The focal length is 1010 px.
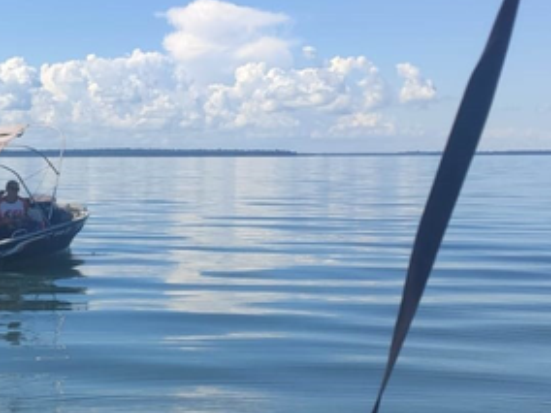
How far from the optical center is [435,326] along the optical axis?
12.1 meters

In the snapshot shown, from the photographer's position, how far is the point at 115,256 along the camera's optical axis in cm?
2022

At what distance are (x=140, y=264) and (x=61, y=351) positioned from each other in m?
8.52

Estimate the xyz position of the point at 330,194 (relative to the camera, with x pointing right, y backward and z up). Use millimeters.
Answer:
(2385, -47689, 518)

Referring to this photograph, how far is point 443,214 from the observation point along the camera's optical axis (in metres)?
1.74

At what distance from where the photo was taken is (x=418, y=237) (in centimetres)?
170

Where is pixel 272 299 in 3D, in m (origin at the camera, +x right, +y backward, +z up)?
(-0.06, -14.50, -1.31)

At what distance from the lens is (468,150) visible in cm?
175

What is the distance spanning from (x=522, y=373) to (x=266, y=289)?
247 inches

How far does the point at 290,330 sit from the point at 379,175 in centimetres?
7117

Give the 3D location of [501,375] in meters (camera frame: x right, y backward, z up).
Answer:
(1.97, -9.61, -1.52)

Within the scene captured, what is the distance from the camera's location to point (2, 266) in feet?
56.6

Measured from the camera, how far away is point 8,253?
16.6 metres

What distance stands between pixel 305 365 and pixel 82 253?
11.8 meters

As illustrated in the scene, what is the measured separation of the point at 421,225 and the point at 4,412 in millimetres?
6663

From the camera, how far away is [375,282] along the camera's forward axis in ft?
54.3

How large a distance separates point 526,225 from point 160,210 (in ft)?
42.8

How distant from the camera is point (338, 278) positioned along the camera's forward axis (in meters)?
17.0
